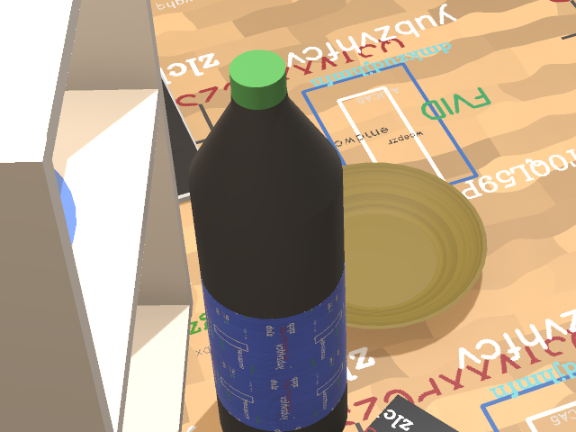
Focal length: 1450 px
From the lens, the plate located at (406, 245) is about 1.084 metres away.
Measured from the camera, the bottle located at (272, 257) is 0.808 metres away.
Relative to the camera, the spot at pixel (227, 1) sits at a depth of 1.298 metres.
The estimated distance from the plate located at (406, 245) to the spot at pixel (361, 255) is 0.035 metres.
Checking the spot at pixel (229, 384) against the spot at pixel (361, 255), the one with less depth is the spot at pixel (229, 384).
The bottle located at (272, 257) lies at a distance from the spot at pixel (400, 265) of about 0.279 metres.
